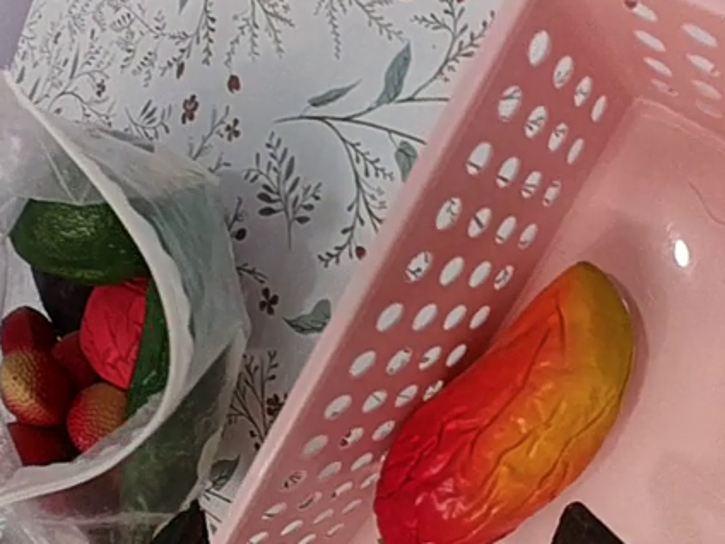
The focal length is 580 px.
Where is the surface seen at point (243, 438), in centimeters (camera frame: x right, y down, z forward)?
(-5.9, 8.3, 27.9)

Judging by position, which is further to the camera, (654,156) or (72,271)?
(72,271)

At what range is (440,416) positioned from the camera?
16.5 centimetres

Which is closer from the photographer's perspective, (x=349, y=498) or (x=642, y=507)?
(x=642, y=507)

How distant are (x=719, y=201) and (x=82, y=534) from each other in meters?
0.260

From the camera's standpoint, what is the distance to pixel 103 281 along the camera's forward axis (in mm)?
239

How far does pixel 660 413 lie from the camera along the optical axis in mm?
164

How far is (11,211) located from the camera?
0.666ft

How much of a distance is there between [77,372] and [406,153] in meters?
0.187

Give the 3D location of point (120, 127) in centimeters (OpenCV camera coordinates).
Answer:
(-16.5, -9.7, 36.6)

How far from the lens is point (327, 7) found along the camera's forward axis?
0.844ft

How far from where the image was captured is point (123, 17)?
1.249ft

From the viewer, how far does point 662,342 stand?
0.540 feet

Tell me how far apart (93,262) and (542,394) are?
7.11 inches

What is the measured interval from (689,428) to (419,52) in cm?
17.3

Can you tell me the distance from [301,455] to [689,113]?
0.498ft

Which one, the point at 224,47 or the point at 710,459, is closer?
the point at 710,459

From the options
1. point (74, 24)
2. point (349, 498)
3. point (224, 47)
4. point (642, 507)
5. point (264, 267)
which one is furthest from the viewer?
point (74, 24)

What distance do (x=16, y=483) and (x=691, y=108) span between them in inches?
9.57

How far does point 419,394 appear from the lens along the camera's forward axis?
0.602 feet

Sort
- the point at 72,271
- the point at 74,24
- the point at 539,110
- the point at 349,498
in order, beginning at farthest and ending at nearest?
the point at 74,24 > the point at 72,271 > the point at 349,498 > the point at 539,110

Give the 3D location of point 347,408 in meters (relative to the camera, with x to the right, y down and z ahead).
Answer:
(-0.004, 0.037, 0.157)

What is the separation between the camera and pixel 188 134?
0.317m
